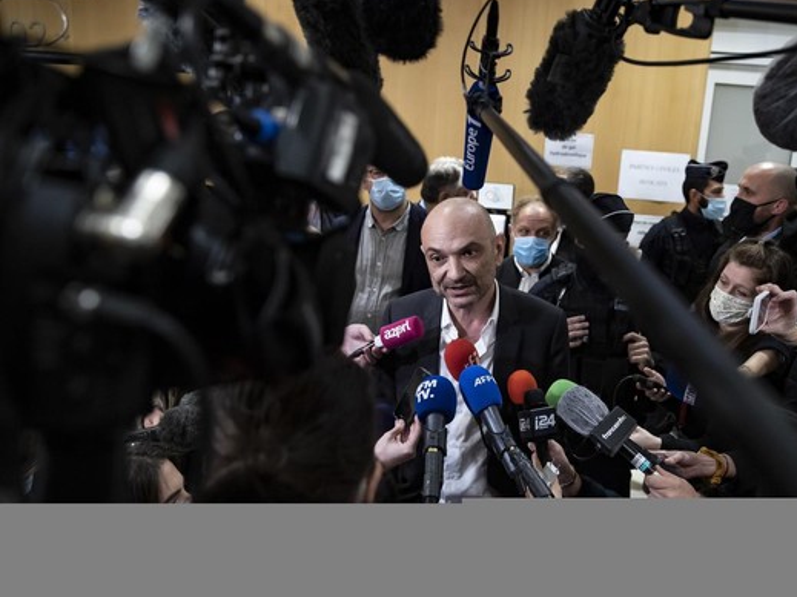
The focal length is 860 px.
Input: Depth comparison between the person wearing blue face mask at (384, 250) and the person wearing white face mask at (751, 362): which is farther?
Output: person wearing blue face mask
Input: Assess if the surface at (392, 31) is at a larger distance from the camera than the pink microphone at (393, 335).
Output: No
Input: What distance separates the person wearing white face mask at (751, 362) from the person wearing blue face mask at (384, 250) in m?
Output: 1.46
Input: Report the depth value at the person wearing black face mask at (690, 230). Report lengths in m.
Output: 3.61
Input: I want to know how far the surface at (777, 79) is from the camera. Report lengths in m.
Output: 1.39
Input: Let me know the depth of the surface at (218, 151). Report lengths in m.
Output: 0.92
